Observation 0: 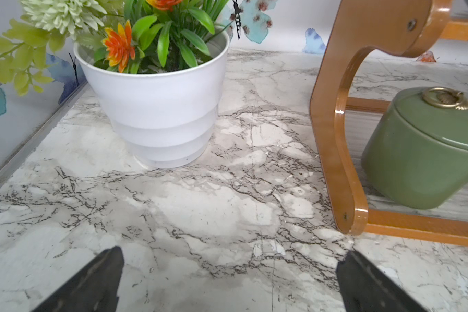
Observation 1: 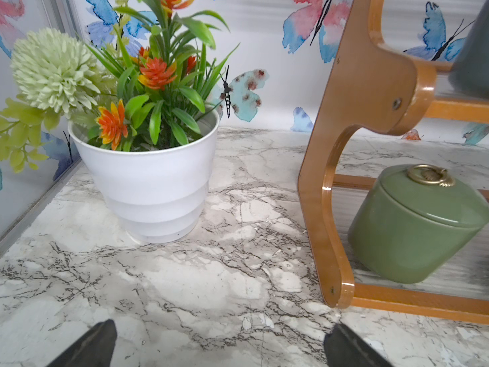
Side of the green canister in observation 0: right.
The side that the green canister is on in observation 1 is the right.
